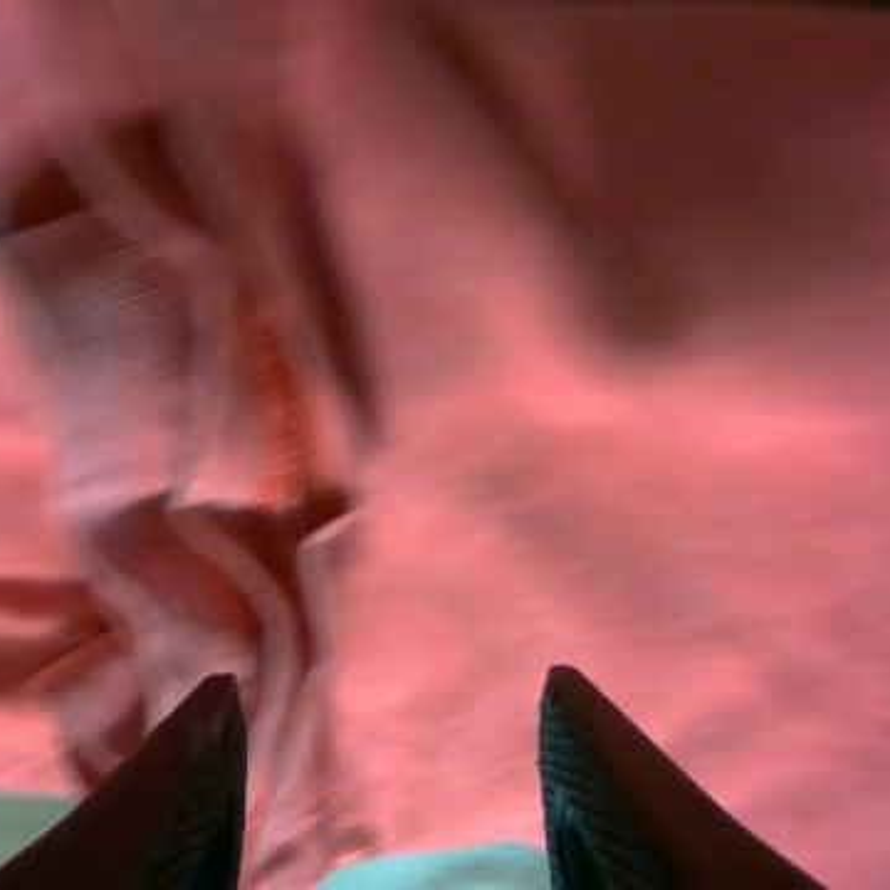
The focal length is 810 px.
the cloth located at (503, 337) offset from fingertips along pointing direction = 59 mm
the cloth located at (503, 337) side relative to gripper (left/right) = right
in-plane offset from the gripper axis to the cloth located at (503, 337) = right by 19 mm, up by 31 mm
